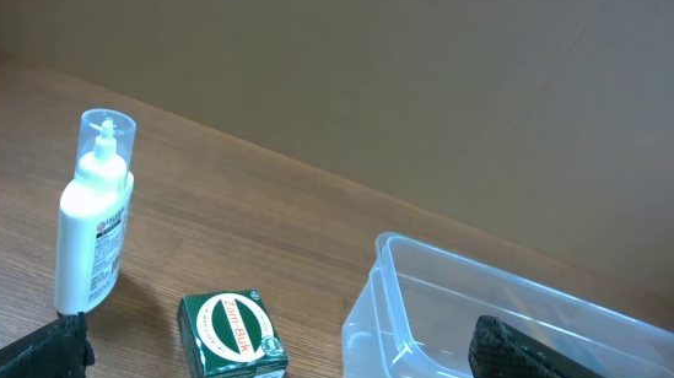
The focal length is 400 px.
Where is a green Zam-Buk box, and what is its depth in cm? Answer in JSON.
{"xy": [236, 355], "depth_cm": 25.9}
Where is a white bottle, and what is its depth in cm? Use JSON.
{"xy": [97, 194], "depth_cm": 23.0}
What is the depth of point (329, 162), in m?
0.628
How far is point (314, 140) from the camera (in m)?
0.613
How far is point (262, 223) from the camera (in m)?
0.446
